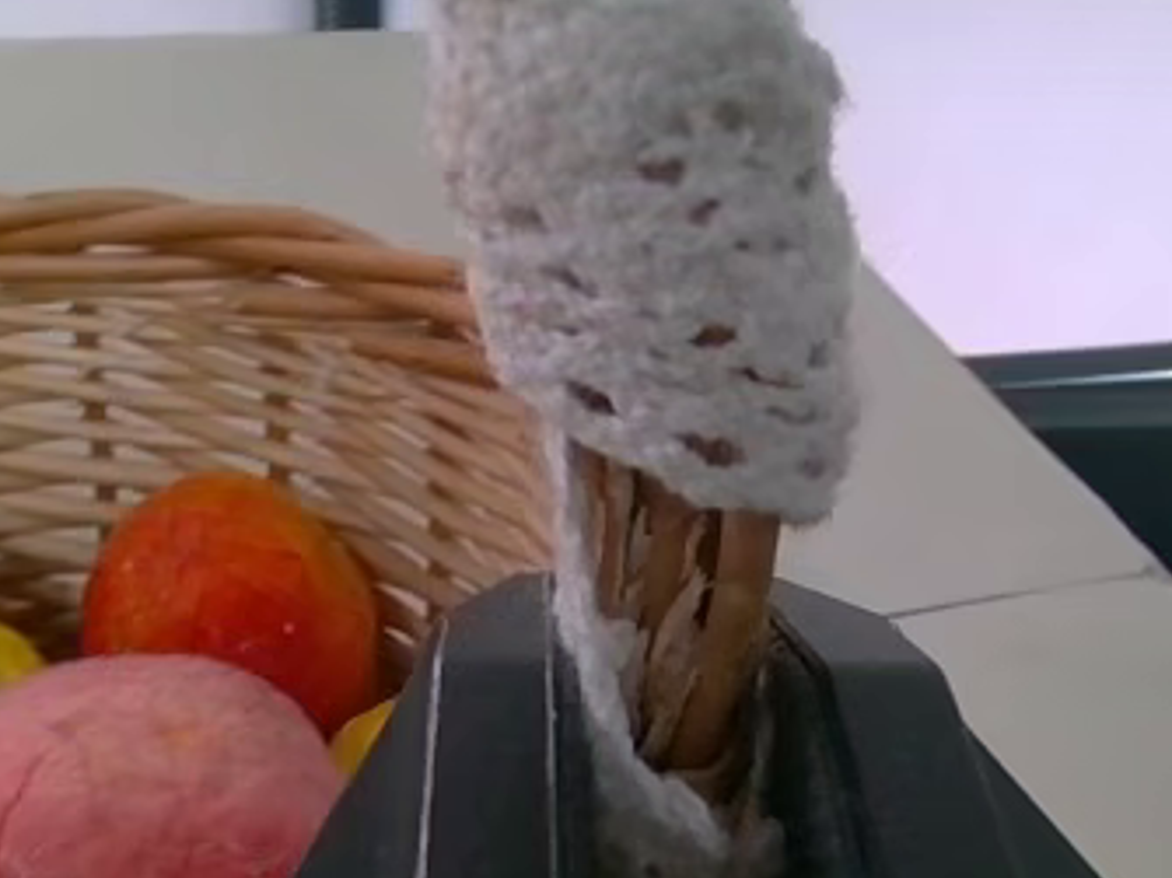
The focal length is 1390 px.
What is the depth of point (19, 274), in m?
0.22
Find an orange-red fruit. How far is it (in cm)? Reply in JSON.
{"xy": [218, 571], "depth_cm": 21.1}
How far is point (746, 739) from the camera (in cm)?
7.5
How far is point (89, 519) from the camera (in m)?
0.24
